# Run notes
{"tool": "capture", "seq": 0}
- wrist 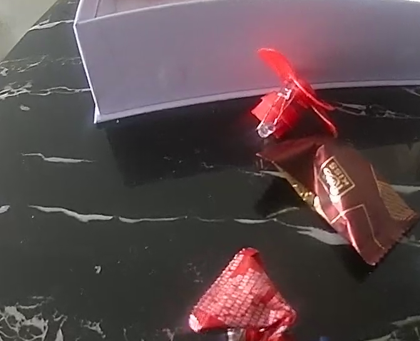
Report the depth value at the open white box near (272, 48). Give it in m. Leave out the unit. 0.185
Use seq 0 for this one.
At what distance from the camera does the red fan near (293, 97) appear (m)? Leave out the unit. 0.167
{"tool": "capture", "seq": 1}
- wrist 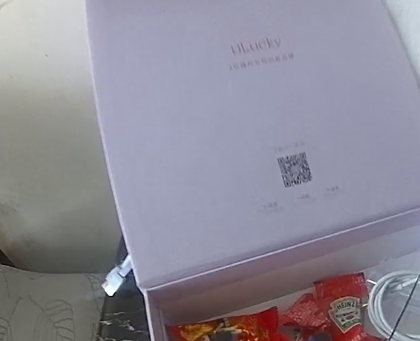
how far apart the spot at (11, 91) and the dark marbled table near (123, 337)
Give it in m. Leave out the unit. 0.426
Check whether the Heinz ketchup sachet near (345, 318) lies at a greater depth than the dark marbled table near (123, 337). Nope
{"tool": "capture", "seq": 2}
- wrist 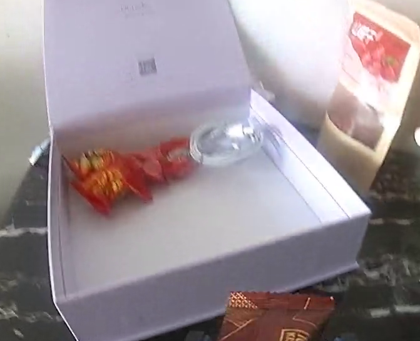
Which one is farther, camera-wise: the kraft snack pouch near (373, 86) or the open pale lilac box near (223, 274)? kraft snack pouch
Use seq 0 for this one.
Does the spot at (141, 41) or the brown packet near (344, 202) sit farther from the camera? spot at (141, 41)
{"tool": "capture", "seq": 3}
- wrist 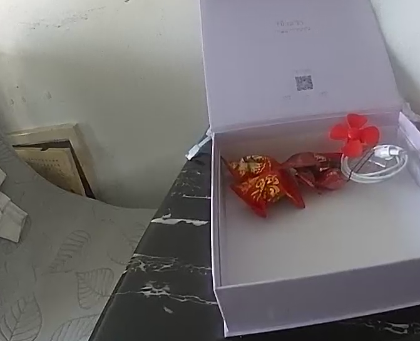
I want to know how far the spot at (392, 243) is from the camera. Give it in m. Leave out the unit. 0.320
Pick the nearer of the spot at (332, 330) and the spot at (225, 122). spot at (332, 330)
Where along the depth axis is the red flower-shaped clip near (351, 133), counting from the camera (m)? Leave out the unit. 0.400
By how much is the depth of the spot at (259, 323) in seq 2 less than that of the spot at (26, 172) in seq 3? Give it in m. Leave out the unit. 0.783
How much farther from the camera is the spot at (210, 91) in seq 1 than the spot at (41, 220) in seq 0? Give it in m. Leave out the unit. 0.083
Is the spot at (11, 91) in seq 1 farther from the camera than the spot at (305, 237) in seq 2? Yep
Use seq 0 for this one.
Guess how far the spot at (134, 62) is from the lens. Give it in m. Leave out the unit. 0.178
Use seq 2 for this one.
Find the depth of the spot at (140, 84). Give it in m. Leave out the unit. 0.397
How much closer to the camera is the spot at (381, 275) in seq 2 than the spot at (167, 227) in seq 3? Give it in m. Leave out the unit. 0.124
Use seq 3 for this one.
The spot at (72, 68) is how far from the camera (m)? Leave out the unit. 0.842
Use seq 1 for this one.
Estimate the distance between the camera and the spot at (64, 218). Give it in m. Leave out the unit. 0.692
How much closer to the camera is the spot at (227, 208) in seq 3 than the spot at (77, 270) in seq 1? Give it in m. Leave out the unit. 0.394
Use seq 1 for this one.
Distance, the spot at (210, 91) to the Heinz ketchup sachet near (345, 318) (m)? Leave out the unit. 0.174
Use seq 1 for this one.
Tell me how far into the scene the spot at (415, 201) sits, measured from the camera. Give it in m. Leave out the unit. 0.233
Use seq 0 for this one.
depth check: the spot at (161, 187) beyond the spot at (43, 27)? Nope
